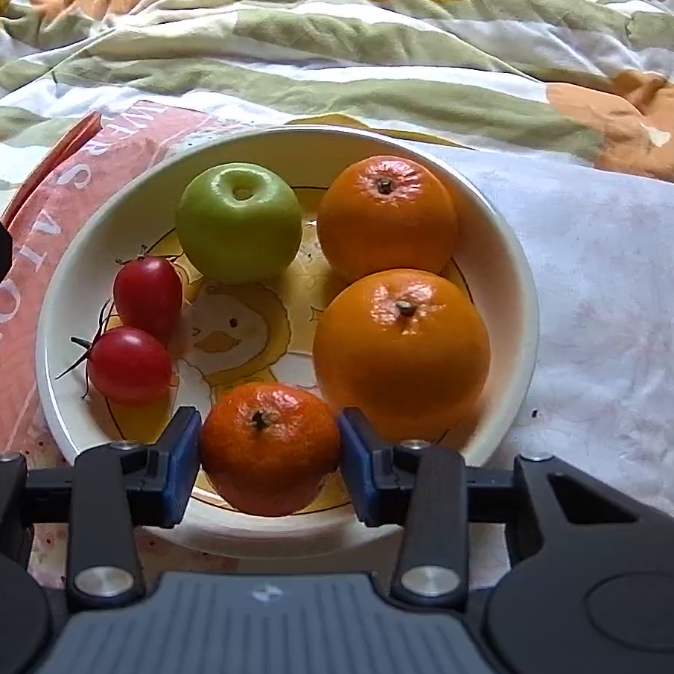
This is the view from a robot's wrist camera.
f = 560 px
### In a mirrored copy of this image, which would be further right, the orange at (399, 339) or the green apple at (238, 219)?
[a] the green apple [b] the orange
a

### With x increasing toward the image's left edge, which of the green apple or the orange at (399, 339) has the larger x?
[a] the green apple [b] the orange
a

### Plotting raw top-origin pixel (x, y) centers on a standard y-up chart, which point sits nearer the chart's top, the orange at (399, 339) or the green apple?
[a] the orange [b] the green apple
a

